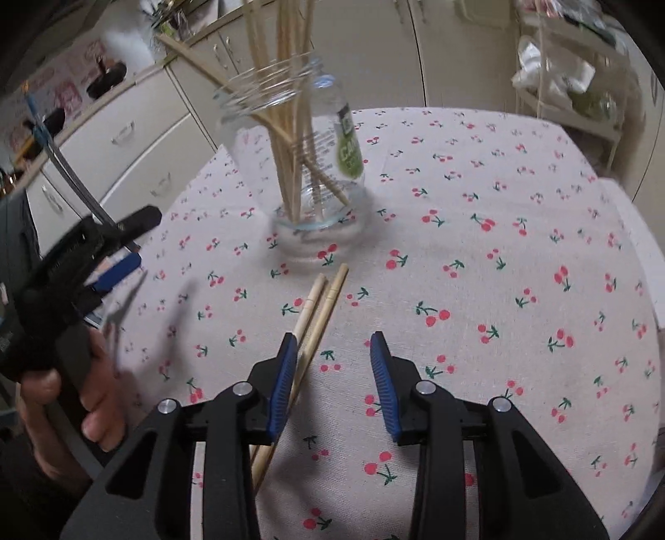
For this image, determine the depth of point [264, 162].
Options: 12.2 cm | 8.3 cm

12.2 cm

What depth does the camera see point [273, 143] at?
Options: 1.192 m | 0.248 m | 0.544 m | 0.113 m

0.113 m

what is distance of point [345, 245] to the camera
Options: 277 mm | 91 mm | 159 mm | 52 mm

159 mm

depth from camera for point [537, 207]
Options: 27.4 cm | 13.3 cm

13.3 cm

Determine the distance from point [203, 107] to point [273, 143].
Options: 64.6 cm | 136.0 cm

136.0 cm

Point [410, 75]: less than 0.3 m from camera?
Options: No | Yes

No

